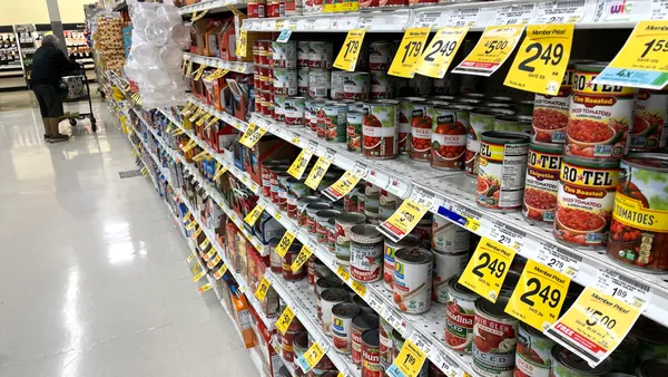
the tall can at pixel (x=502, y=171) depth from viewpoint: 88.0 centimeters
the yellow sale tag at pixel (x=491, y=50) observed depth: 80.4 centimeters
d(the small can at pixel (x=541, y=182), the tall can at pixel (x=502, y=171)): 6.2 centimeters
